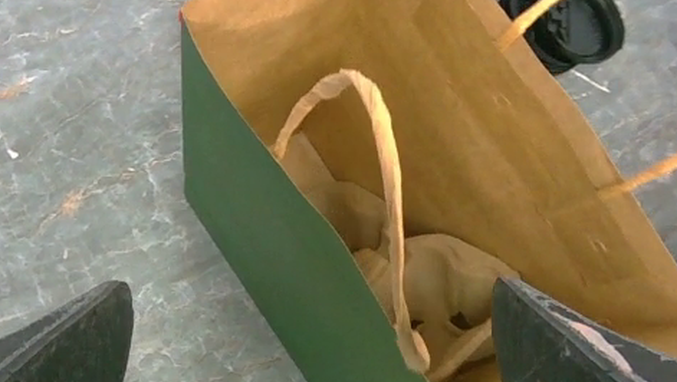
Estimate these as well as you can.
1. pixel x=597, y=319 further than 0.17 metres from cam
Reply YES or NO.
YES
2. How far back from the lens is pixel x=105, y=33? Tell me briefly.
Somewhere near 0.496 metres.
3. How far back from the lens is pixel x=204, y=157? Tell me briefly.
Close to 0.315 metres.
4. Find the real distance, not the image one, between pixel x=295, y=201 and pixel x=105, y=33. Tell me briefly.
It comes to 0.347 metres.
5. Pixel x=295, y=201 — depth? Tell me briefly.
Pixel x=295, y=201 sits about 0.224 metres away.
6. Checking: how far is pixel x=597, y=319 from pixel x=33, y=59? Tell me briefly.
About 0.434 metres apart.
